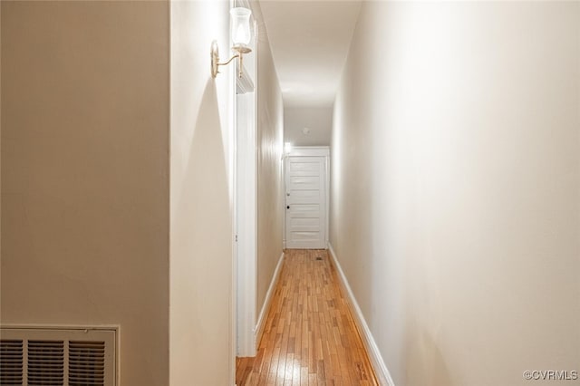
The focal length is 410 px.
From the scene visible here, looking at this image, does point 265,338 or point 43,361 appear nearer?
point 43,361

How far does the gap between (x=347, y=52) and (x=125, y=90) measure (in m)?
3.80

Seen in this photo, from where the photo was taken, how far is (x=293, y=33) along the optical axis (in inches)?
160

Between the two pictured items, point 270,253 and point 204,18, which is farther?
point 270,253

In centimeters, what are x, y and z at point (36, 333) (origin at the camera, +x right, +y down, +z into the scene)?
(-73, 41, 119)

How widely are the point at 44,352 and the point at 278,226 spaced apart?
4848 millimetres

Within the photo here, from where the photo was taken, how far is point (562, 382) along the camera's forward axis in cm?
80

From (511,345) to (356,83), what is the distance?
3.25m

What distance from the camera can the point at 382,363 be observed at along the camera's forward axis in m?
2.53

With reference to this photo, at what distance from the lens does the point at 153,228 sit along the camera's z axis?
1192mm

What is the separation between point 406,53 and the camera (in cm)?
197

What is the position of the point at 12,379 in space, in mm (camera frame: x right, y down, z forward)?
(-799, 536, 1191)

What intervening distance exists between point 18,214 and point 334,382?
2.12 metres

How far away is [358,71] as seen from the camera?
3.79m

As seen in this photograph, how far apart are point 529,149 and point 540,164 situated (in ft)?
0.18

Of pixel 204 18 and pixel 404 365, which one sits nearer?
pixel 204 18

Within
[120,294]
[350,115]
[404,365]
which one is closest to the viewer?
[120,294]

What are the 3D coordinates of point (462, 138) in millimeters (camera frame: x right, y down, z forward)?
(536, -170, 1285)

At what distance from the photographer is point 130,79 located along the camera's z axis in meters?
1.20

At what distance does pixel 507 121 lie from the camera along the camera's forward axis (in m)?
1.01

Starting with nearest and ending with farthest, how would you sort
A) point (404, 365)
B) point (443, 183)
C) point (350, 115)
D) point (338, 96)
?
point (443, 183), point (404, 365), point (350, 115), point (338, 96)

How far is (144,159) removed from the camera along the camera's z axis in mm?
1195

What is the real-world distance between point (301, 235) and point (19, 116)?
7342 millimetres
